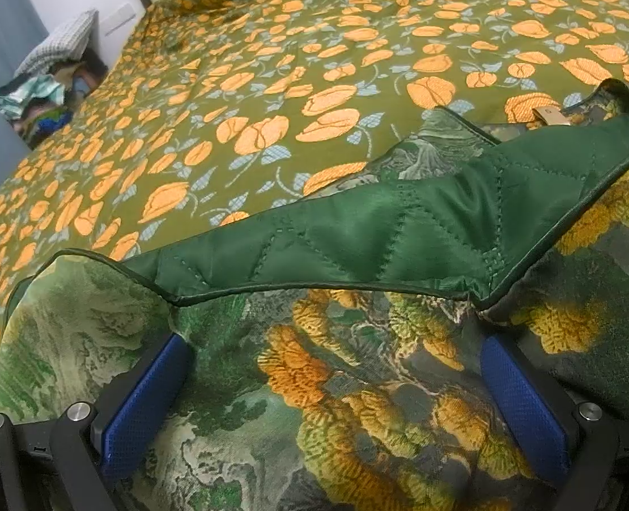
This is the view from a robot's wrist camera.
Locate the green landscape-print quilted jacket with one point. (392, 429)
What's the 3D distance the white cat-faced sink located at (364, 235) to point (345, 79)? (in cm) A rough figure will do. White cat-faced sink not found
